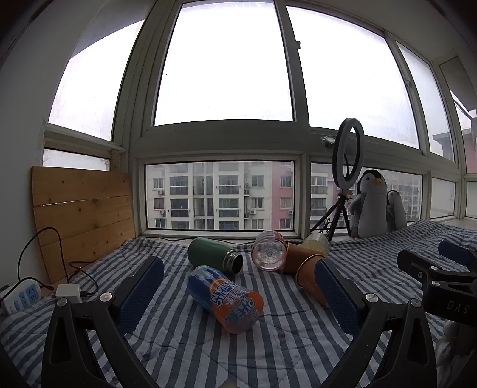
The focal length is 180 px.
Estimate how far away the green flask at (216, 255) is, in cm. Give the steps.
True size ~ 13.5 cm
Edge pixels: (187, 248), (243, 262)
Apparent size = sqrt((243 - 187)**2 + (262 - 248)**2) = 58 px
Depth = focal length * true size / apparent size = 180 * 13.5 / 58 = 41.9 cm
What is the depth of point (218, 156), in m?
0.685
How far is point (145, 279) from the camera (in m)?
0.082
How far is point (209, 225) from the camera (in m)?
0.749
